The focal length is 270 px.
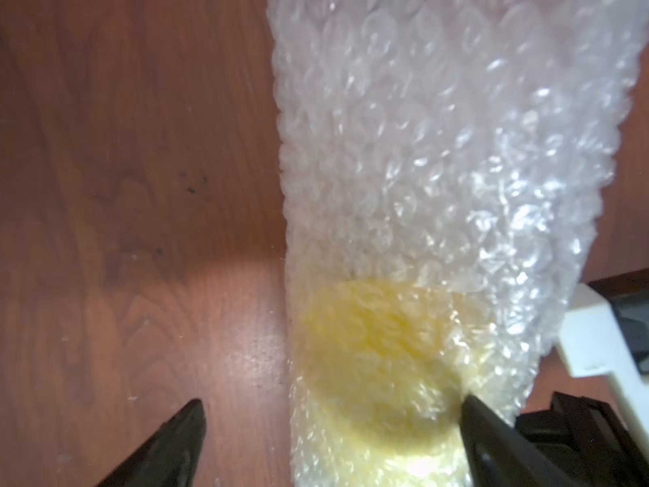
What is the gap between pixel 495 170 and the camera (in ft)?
0.213

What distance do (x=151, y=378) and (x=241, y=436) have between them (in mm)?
61

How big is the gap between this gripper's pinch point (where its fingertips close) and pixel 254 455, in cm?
11.3

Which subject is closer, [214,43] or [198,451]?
[198,451]

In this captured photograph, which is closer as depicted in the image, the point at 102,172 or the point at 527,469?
the point at 527,469

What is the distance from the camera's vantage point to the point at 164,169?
136 millimetres

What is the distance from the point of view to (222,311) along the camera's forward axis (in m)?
0.151

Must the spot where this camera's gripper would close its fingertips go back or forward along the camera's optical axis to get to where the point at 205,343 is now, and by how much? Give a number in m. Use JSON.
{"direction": "forward", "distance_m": 0.058}

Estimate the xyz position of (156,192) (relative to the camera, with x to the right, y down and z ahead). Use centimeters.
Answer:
(-8.2, -2.3, 13.7)

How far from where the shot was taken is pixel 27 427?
0.468 ft

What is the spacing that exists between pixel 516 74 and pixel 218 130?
0.124 meters

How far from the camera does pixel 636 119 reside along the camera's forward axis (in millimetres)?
184

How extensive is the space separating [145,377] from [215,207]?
9.4 cm

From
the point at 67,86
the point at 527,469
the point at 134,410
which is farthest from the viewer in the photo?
the point at 134,410

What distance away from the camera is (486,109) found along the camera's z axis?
62 mm

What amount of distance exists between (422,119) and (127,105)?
134 millimetres

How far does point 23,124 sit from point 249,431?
0.181 m

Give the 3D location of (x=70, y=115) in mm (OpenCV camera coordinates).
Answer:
(-112, -53, 126)

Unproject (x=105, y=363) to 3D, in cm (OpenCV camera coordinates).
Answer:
(-11.3, 5.8, 14.5)

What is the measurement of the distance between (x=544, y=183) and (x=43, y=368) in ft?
0.722

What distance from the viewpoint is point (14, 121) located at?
0.405 feet

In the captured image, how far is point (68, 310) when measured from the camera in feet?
0.452

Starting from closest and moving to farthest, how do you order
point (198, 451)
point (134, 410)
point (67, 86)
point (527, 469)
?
point (527, 469), point (198, 451), point (67, 86), point (134, 410)

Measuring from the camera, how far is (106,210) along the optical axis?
0.134 m

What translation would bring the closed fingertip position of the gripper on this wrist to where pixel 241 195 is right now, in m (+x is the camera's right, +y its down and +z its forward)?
(-0.047, -0.075, 0.050)

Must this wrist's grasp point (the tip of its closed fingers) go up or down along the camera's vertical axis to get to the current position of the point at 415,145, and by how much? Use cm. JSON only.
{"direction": "up", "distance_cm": 7.5}

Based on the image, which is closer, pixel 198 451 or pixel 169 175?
pixel 198 451
